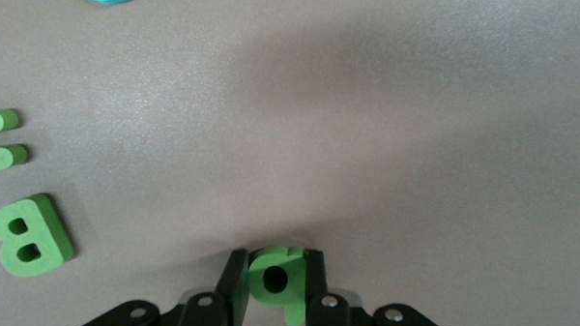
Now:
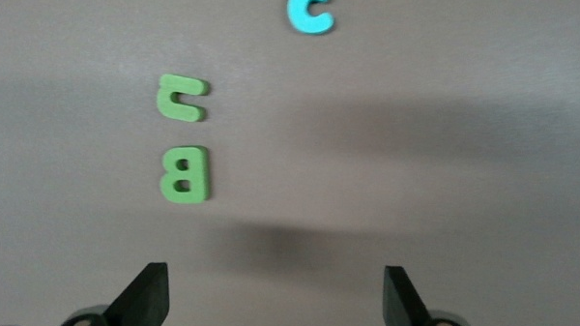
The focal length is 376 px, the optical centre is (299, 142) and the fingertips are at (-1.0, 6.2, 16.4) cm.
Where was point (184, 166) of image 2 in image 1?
[22, 227]
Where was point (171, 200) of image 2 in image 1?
[22, 276]
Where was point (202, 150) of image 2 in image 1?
[38, 199]
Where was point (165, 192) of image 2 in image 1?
[10, 268]
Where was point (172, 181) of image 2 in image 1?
[14, 251]
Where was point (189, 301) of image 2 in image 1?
out of view
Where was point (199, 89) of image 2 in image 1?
out of view
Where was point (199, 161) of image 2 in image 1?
[38, 214]
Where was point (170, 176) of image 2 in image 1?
[8, 246]
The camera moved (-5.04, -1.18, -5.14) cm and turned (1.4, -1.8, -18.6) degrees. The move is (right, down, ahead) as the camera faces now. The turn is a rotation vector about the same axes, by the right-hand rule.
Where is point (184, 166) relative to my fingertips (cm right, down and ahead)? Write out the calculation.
Same point in image 1: (22, 227)
Lens distortion: small
Corrected for the turn = (22, 227) rotated by (-1.4, 1.8, 18.6) degrees = (25, 145)
Disparity in x = 25 - 184 = -159 px
Pixels from centre = 25 - 299 = -274 px
Depth = (focal length × move right - pixels from centre × move ahead) / disparity = (376 × (-5.04) - (-274) × (-5.14)) / (-159) = (-1895.04 - 1408.36) / (-159) = -3303.4 / (-159) = 20.8 cm
Right of the camera = (x - centre x) × depth / focal length = (184 - 299) × 20.8 / 376 = -6.4 cm
Down from the camera = (y - centre y) × depth / focal length = (166 - 142) × 20.8 / 376 = 1.3 cm
From the fingertips = (right, down, depth) - fingertips = (-6.4, 1.3, 20.8) - (-1.0, 6.2, 16.4) = (-5.4, -4.9, 4.4) cm
Would the fingertips close on that exact spot? no
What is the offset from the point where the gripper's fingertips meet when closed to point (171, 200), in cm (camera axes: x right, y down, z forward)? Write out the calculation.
Same point in image 1: (22, 276)
Lens distortion: small
Corrected for the turn = (22, 276) rotated by (-1.4, 1.8, 18.6) degrees = (9, 191)
Disparity in x = 9 - 171 = -162 px
Pixels from centre = 9 - 299 = -290 px
Depth = (focal length × move right - pixels from centre × move ahead) / disparity = (376 × (-5.04) - (-290) × (-5.14)) / (-162) = (-1895.04 - 1490.6) / (-162) = -3385.64 / (-162) = 20.9 cm
Right of the camera = (x - centre x) × depth / focal length = (171 - 299) × 20.9 / 376 = -7.1 cm
Down from the camera = (y - centre y) × depth / focal length = (200 - 142) × 20.9 / 376 = 3.2 cm
From the fingertips = (right, down, depth) - fingertips = (-7.1, 3.2, 20.9) - (-1.0, 6.2, 16.4) = (-6.1, -3.0, 4.5) cm
Would the fingertips close on that exact spot? no
